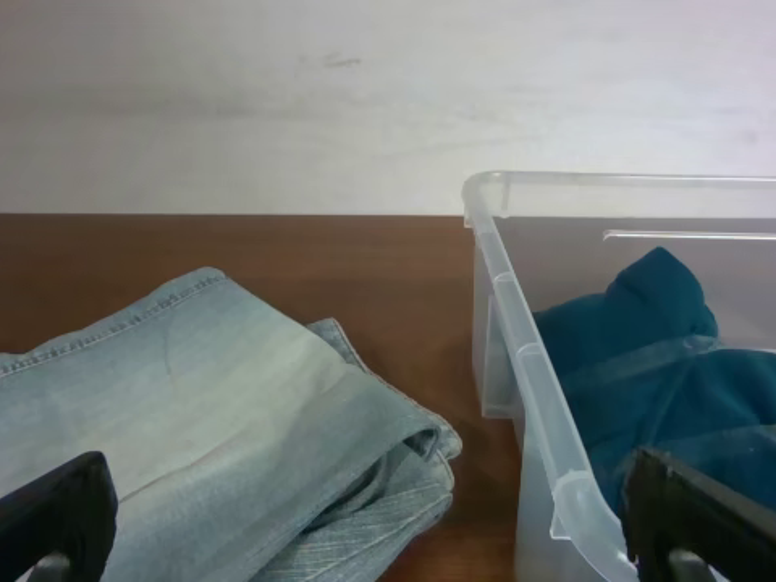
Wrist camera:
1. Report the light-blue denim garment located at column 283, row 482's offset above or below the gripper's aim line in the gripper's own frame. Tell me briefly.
The gripper should go 11.4 cm down.
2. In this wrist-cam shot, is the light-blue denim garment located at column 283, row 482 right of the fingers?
no
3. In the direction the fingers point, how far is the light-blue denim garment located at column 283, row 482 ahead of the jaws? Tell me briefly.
Roughly 10.9 cm ahead of the tips.
